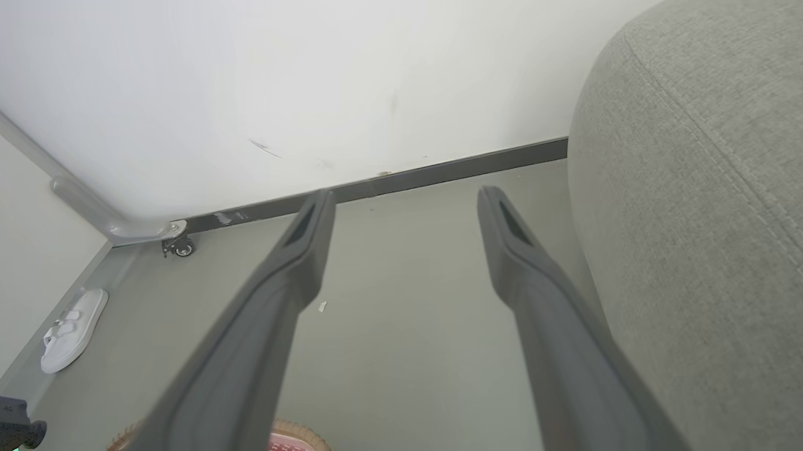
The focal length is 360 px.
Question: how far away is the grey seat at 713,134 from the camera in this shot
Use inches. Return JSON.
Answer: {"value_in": 6.8}

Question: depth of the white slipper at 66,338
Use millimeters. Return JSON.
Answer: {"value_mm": 659}

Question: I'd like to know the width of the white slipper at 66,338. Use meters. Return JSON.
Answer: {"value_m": 0.069}

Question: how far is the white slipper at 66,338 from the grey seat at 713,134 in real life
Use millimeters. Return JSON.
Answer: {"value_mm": 956}

